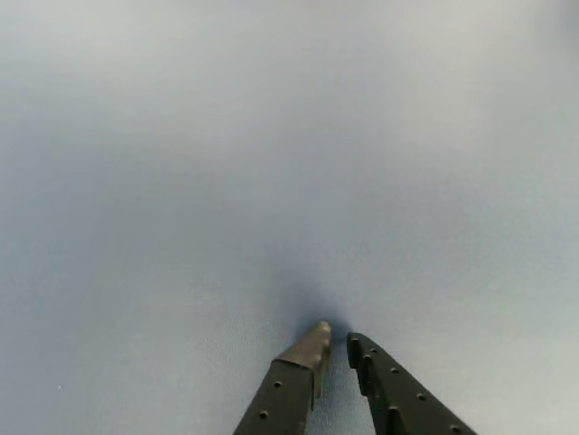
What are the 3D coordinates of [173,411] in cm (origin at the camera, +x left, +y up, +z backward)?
(4.9, -8.3, -12.3)

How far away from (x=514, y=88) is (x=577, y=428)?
0.15 m

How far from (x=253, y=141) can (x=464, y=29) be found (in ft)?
0.35

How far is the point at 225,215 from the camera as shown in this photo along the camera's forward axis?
12.7 centimetres

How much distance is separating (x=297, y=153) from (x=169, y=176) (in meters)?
0.06

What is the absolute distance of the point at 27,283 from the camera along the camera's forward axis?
127mm

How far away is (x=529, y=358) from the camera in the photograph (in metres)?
0.12

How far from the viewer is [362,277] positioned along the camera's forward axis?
12.5 centimetres

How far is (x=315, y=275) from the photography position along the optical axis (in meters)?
0.12

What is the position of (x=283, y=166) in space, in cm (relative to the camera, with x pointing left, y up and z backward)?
(0.3, 2.2, -12.9)

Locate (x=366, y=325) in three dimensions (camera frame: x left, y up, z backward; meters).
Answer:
(-0.033, -0.046, -0.124)

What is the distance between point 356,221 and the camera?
12.6 centimetres

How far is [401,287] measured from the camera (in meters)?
0.12

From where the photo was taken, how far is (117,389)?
12.4cm

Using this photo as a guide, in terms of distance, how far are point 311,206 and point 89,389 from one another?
12.4 centimetres

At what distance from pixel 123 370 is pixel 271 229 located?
0.09 metres

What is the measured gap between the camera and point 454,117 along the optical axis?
12.8 cm

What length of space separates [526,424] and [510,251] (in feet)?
0.24
